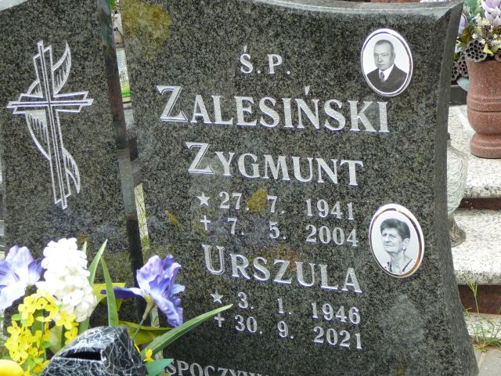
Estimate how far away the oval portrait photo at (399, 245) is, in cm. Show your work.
Opposite edges: (398, 204), (398, 278)
True size ≈ 11.6 cm
Apparent size = 278 − 204 = 74 px
Focal length ≈ 1110 px
Depth = focal length × true size / apparent size = 1110 × 11.6 / 74 = 174.0 cm
